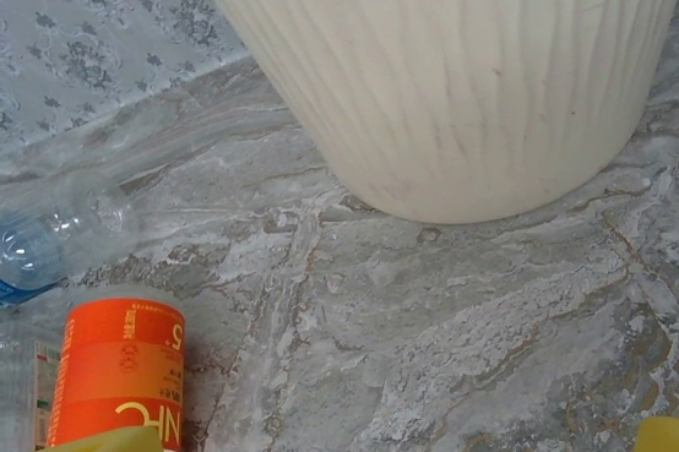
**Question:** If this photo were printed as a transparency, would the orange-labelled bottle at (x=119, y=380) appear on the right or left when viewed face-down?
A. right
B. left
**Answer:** A

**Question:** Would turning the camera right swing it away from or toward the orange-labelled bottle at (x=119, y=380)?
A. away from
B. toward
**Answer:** A

